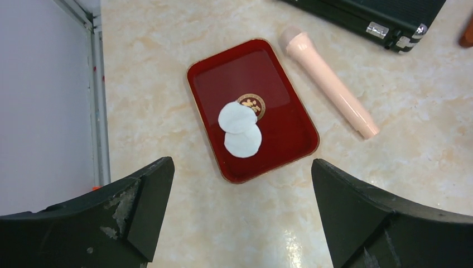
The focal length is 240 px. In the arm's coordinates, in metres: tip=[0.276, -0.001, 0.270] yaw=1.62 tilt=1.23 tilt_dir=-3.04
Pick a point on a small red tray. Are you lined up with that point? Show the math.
Small red tray: pixel (240, 75)
Where the gripper would land if lowered straight down: (262, 200)
Error right in the image ≈ -0.034 m
Error up in the image ≈ 0.224 m
Image right, in the arm's axes = (cos(yaw), sin(yaw)) = (cos(1.62), sin(1.62)) = (-0.049, 0.999)
Image up, in the arm's axes = (-sin(yaw), cos(yaw)) = (-0.999, -0.049)
Move = error right · image right + error up · image up = -0.034 · (-0.049, 0.999) + 0.224 · (-0.999, -0.049) = (-0.222, -0.045) m
Goal = tip + move = (0.276, -0.001) + (-0.222, -0.045) = (0.054, -0.046) m
Distance to move = √((-0.222)² + (-0.045)²) = 0.227 m
Lined up (within 0.02 m)? 0.227 ≥ 0.02, so no
